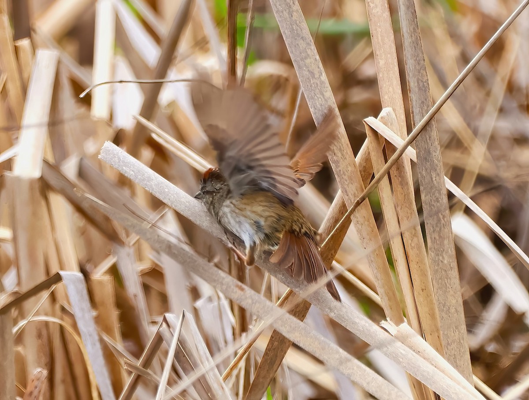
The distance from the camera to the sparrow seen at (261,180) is 505mm.
